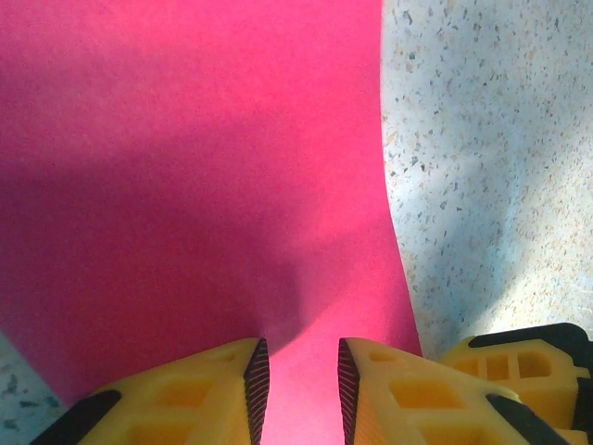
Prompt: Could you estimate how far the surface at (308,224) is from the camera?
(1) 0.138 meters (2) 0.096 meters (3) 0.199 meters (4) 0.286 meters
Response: 2

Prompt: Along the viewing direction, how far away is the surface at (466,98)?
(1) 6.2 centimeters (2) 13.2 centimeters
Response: 2

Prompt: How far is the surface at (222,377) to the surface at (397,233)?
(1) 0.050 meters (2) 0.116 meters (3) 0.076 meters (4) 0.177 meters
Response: 3

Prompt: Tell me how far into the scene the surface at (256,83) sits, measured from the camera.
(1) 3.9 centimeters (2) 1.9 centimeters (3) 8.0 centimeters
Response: 3

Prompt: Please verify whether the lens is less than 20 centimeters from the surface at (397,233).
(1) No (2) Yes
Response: 2

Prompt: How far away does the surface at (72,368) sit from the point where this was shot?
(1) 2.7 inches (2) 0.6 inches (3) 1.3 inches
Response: 1

